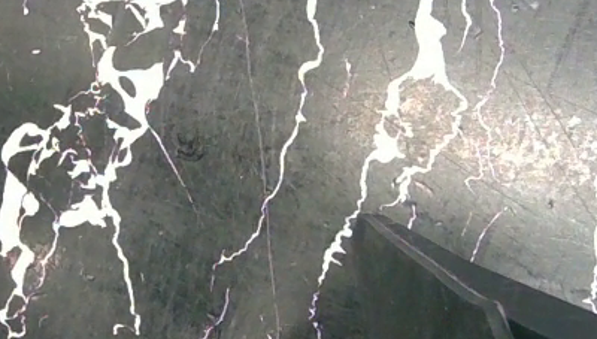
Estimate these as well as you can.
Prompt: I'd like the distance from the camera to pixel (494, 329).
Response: 9.0 cm

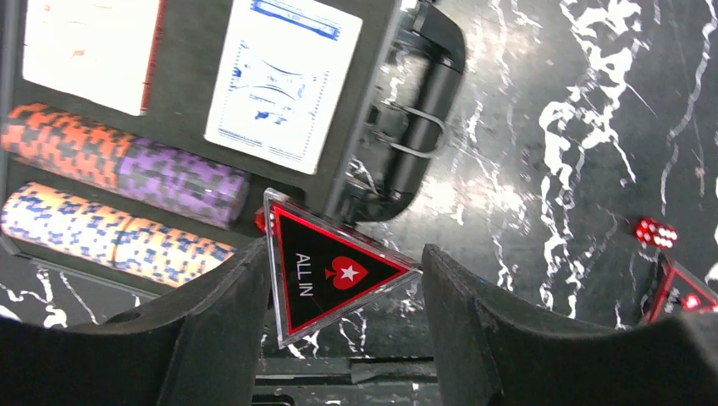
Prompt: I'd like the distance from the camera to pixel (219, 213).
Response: 21.4 cm

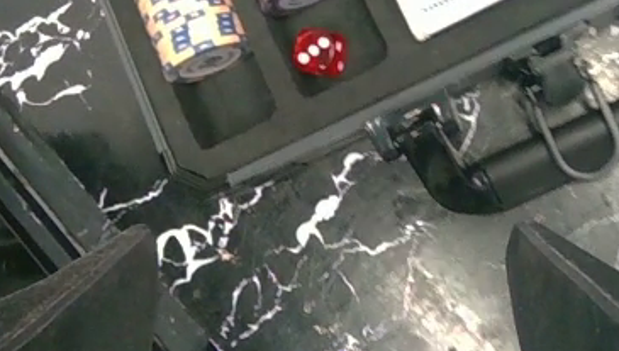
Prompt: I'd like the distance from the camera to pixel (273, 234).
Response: 36.2 cm

